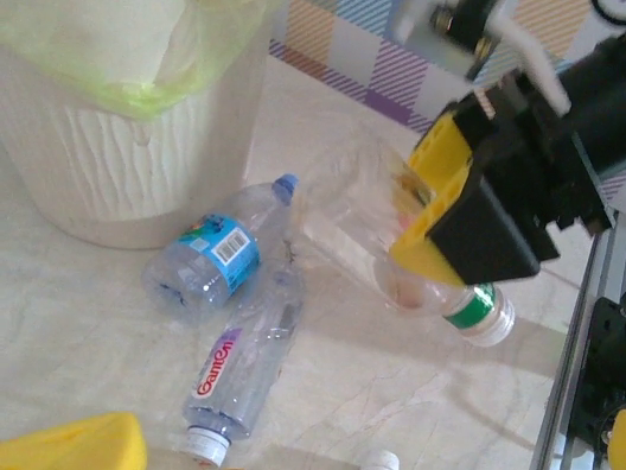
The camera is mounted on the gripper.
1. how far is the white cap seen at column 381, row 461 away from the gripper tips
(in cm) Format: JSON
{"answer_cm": 29.2}
